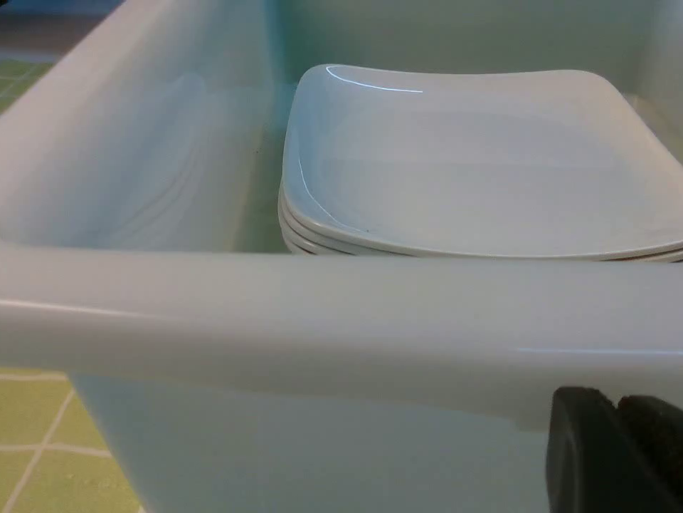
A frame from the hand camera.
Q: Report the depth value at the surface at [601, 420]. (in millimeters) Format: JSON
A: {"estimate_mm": 97}
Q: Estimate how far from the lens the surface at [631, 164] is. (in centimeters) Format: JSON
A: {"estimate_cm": 39.5}
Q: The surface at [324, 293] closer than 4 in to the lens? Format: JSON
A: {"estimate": false}
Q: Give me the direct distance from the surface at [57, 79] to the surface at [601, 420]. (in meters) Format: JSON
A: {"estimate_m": 0.201}
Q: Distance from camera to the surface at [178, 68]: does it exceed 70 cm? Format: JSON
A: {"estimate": false}
